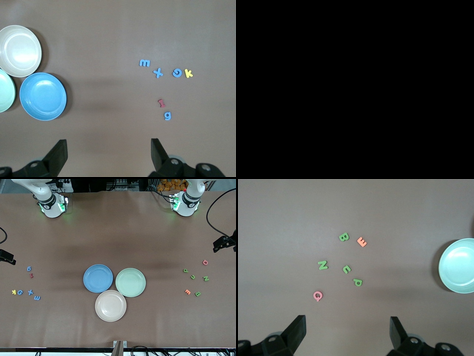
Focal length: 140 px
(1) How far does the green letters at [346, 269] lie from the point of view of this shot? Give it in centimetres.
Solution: Approx. 53.1 cm.
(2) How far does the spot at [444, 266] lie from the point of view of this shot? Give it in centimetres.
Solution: Approx. 52.6 cm.
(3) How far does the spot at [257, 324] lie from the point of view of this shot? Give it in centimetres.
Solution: Approx. 55.2 cm.
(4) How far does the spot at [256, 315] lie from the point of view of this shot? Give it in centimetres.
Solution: Approx. 54.8 cm.
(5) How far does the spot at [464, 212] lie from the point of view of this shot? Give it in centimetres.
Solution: Approx. 51.1 cm.
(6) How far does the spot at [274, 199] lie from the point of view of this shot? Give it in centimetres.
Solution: Approx. 50.0 cm.
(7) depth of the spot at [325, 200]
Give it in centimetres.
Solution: Approx. 50.2 cm.
